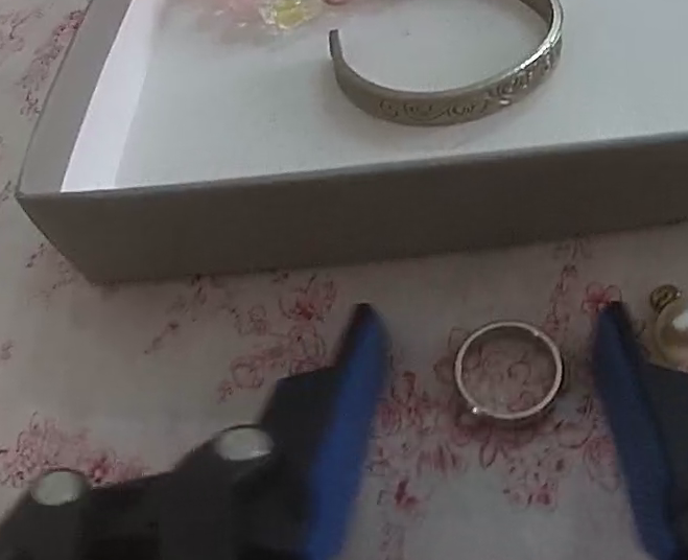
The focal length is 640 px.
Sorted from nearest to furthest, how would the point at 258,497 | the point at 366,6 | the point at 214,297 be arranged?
the point at 258,497 < the point at 214,297 < the point at 366,6

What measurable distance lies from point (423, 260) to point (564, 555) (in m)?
0.069

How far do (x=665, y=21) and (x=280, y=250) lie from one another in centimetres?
13.1

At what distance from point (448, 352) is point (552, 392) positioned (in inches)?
0.92

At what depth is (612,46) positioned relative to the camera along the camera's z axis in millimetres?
161

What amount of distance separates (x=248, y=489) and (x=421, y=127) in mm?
109

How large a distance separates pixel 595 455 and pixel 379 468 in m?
0.041

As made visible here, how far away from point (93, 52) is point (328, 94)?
67 millimetres

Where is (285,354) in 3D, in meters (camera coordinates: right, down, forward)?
(-0.013, 0.016, 0.137)

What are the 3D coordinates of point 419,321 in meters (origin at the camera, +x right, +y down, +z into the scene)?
(0.016, 0.009, 0.134)

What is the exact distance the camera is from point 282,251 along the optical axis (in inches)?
5.39

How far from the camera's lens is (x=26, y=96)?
19.8 centimetres

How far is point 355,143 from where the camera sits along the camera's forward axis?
15.9cm

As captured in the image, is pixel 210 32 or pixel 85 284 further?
pixel 210 32

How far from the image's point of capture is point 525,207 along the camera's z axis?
12.2 centimetres

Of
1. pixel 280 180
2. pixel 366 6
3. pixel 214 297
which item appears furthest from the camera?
pixel 366 6

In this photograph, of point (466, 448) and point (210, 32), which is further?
point (210, 32)

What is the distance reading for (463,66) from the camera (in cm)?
16.6

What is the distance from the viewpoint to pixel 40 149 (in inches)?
5.27

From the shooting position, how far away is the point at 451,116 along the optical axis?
0.155 meters

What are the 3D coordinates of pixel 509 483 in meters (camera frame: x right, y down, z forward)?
(0.029, 0.039, 0.114)

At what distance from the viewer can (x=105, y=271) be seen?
0.482 feet
